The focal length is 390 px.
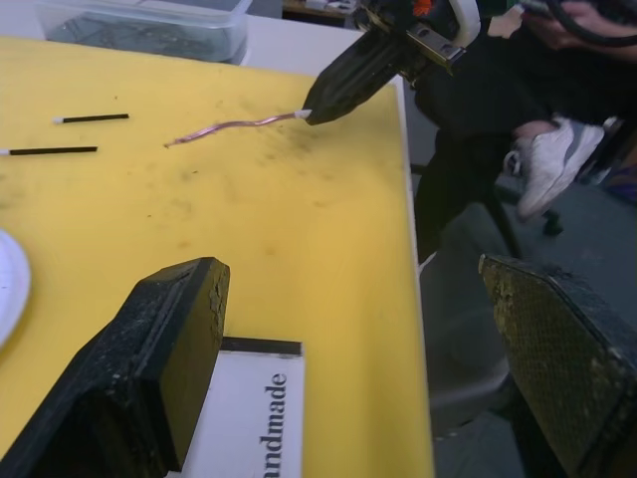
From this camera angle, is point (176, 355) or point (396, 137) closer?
point (176, 355)

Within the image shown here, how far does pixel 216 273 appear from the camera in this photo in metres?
0.09

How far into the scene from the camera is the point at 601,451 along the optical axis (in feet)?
0.20

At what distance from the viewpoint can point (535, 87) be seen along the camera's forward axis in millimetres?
876

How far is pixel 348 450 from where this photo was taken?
0.482ft

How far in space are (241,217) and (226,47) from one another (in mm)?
260

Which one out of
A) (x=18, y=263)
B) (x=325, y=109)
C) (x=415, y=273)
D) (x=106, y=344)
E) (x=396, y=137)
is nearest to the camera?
(x=106, y=344)

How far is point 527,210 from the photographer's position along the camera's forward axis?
2.687 ft

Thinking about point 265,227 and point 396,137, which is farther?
point 396,137

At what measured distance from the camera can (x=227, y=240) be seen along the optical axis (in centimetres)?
21.9

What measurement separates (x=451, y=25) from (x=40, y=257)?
0.27 metres

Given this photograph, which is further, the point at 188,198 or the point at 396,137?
the point at 396,137

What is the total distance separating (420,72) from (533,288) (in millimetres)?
217

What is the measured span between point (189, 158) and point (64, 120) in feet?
0.34

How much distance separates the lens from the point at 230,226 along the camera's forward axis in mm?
227

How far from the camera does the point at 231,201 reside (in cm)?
24.2

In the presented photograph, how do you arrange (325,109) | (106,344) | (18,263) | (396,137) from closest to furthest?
(106,344) < (18,263) < (325,109) < (396,137)

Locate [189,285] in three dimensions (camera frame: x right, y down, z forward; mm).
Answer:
(-25, 9, 77)

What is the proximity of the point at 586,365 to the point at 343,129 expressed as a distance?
282mm

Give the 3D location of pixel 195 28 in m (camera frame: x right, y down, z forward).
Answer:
(-0.121, -0.206, 0.378)

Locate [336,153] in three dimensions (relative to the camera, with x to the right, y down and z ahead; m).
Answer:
(0.013, -0.064, 0.295)

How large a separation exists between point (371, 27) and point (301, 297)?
0.604 feet

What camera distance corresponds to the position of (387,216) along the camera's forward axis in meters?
0.25
